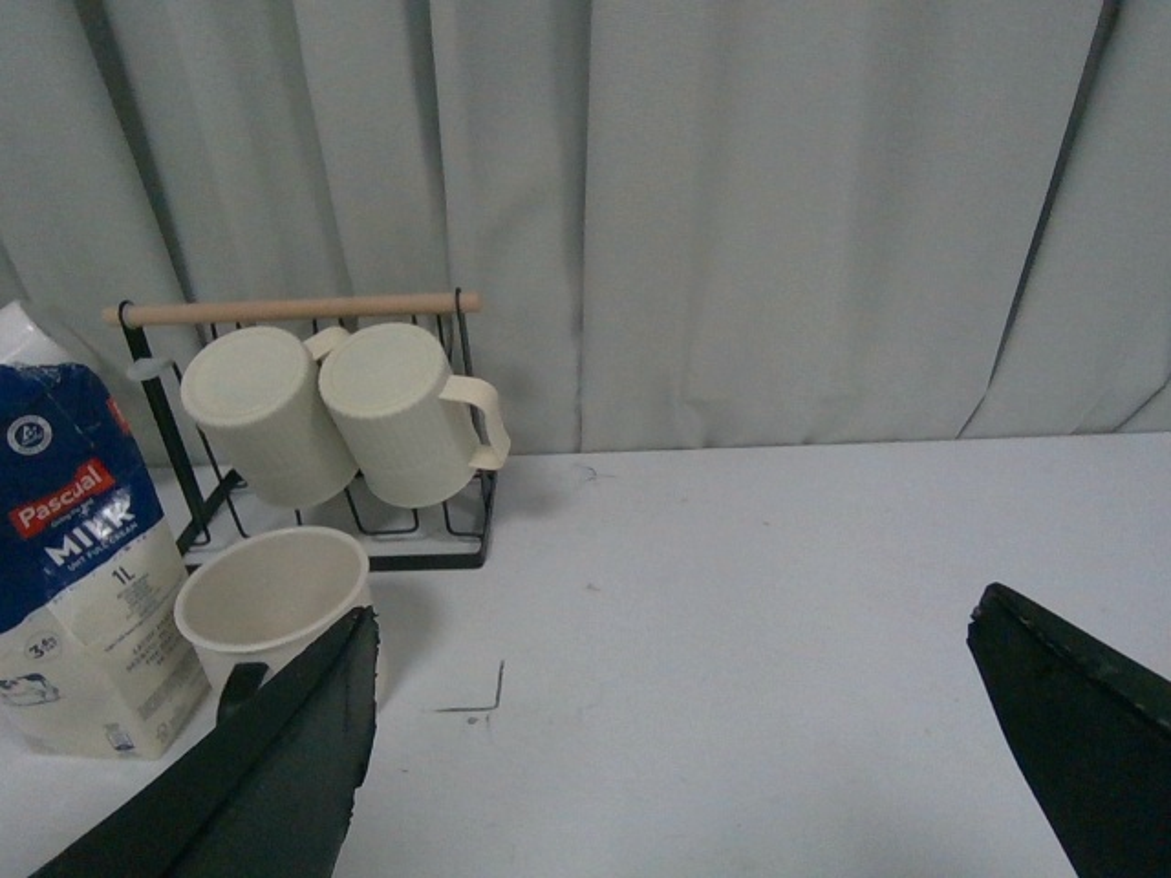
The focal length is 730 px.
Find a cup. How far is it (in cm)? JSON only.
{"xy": [277, 593], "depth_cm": 42.2}
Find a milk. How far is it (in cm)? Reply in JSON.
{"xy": [83, 569], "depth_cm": 33.2}
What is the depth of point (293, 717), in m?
0.080
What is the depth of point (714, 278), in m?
0.533
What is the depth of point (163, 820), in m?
0.067
